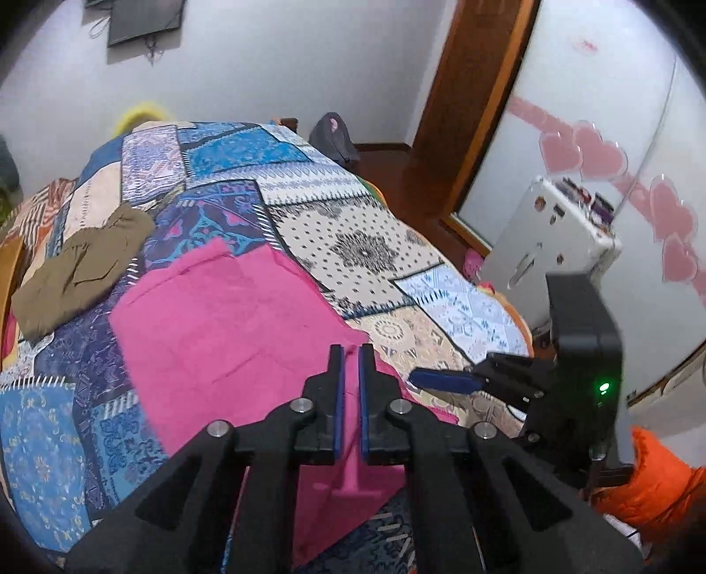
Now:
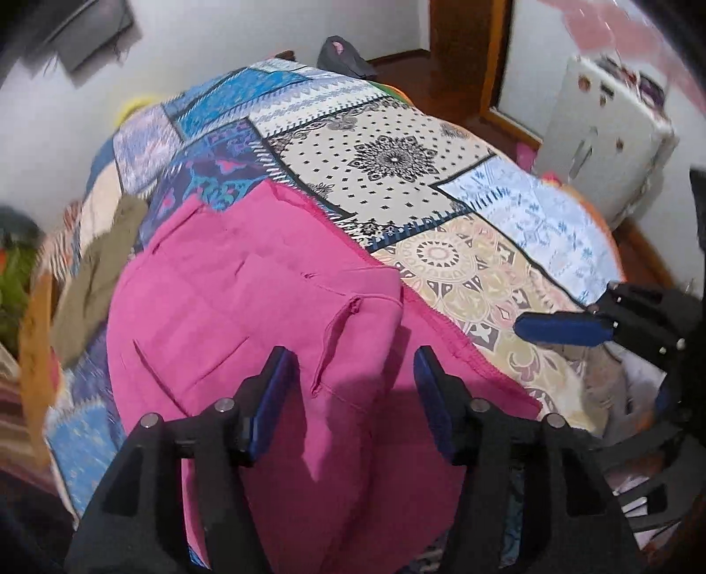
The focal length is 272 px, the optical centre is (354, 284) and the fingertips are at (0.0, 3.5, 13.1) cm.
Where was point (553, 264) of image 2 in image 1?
[472, 349]
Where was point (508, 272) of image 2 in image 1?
[436, 350]
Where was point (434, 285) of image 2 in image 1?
[385, 348]
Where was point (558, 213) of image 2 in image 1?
[484, 314]
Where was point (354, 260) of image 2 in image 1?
[336, 323]
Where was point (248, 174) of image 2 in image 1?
[248, 232]
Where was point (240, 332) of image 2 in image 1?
[255, 348]
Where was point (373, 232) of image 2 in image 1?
[346, 307]
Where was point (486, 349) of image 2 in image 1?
[415, 393]
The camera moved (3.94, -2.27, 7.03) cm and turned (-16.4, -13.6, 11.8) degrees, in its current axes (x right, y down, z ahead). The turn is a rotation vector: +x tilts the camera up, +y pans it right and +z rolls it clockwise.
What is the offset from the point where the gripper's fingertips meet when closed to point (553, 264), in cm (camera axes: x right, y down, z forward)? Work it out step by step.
Same point in image 1: (472, 349)
Lens distortion: too large to triangulate
Depth by eye: about 18.9 cm
Right of the camera: about 17.3 cm
Down from the camera: about -1.8 cm
From the fingertips = (right, down, depth) - fingertips = (17.3, -1.8, 18.9) - (0.0, 3.5, 13.1) = (17.3, -5.3, 5.8) cm
If I closed now, would that point be between the fingertips? no
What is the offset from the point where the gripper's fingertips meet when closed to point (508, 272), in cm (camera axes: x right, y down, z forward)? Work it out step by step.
Same point in image 1: (436, 350)
Lens distortion: too large to triangulate
Depth by eye: about 17.9 cm
Right of the camera: about 11.5 cm
Down from the camera: about -0.9 cm
From the fingertips = (right, down, depth) - fingertips = (11.5, -0.9, 17.9) - (0.0, 3.5, 13.1) = (11.5, -4.4, 4.8) cm
If I closed now, would that point be between the fingertips? no
